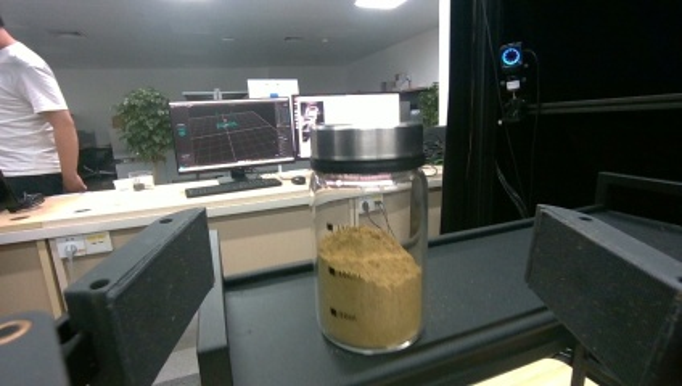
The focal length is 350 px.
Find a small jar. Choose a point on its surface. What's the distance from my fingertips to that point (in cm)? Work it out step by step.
Where the fingertips would meet: at (372, 213), depth ≈ 11.2 cm
Small jar: at (367, 185), depth ≈ 15.4 cm
Ahead = object depth - fingertip depth = 15.4 - 11.2 = 4.2 cm
Right of the fingertips ≈ 0.2 cm
Down from the fingertips ≈ -1.0 cm
Straight-line distance = sqrt(ahead^2 + right^2 + down^2) = sqrt(4.2^2 + 0.2^2 + (-1.0)^2) = 4.3 cm
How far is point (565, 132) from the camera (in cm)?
112.2
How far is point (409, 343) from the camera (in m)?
0.17
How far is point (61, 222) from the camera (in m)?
1.22
